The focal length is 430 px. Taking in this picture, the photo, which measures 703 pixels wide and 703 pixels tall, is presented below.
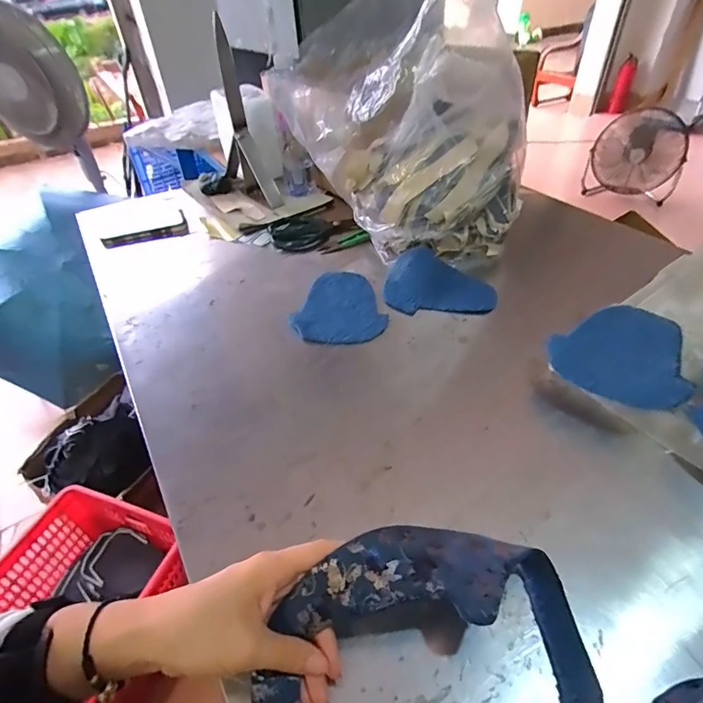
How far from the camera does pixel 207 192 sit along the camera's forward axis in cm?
91.8

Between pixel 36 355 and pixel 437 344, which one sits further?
pixel 36 355

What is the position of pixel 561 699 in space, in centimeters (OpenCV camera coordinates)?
(13.2, 21.9, 27.2)

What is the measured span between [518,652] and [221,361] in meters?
0.405

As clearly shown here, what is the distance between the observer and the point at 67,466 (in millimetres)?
1207

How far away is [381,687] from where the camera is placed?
287 mm

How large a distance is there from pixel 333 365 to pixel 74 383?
1.538m

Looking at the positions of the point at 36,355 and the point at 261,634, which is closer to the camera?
the point at 261,634

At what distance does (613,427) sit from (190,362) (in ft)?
1.598

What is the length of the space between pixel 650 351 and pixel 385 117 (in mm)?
494

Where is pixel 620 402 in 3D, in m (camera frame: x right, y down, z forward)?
(0.270, 0.052, 0.434)

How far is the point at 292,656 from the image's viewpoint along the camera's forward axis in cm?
27.2

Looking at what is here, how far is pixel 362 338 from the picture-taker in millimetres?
555

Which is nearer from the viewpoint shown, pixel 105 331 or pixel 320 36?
pixel 320 36

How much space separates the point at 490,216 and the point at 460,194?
5.9 cm

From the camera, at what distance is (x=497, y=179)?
656mm

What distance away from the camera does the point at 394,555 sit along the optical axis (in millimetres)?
295

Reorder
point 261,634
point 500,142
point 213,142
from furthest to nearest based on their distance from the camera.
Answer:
1. point 213,142
2. point 500,142
3. point 261,634

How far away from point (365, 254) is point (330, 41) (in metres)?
0.331

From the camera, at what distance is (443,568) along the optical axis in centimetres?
29.5

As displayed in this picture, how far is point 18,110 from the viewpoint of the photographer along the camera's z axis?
5.250 ft

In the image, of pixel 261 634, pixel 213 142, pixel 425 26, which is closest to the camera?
pixel 261 634

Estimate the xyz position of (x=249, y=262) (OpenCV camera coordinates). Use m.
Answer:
(-0.173, -0.150, 0.732)
